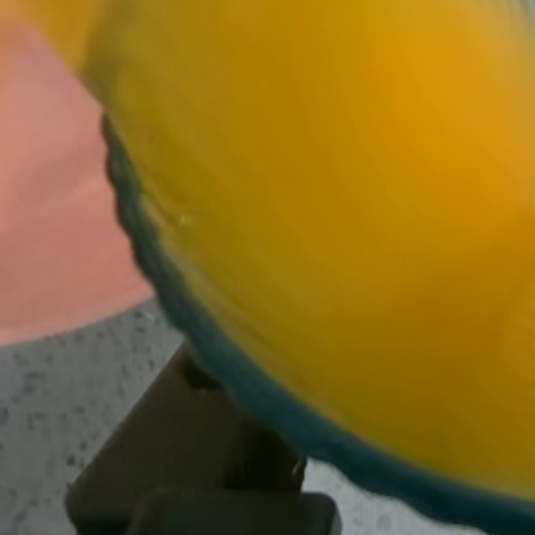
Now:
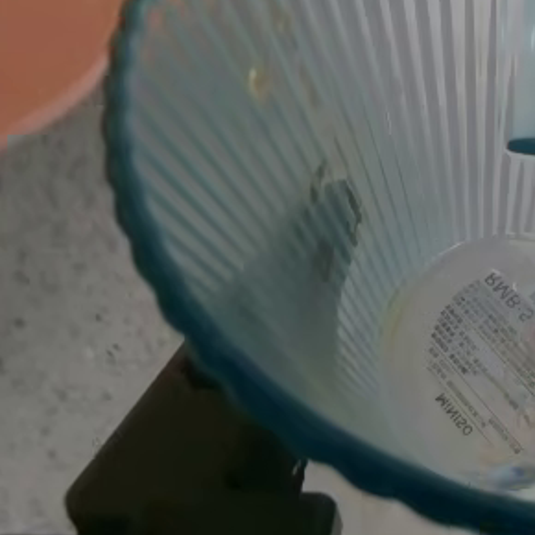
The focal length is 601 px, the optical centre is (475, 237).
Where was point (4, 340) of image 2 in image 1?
hidden
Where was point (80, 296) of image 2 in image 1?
hidden
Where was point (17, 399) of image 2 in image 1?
hidden
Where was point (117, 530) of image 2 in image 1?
on the gripper
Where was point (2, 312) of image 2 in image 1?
hidden
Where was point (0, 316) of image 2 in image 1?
hidden
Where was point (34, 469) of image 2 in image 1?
out of view
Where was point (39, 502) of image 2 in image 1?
out of view
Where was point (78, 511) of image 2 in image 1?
on the gripper
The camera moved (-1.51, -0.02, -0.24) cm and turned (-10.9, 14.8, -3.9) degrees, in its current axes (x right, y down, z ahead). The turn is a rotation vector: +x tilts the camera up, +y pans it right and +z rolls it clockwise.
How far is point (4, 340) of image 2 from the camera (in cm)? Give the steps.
Match in image 1: hidden, so can't triangulate
Depth ≈ 18.1 cm
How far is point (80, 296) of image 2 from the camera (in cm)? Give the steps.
Match in image 1: hidden, so can't triangulate
Depth ≈ 20.3 cm
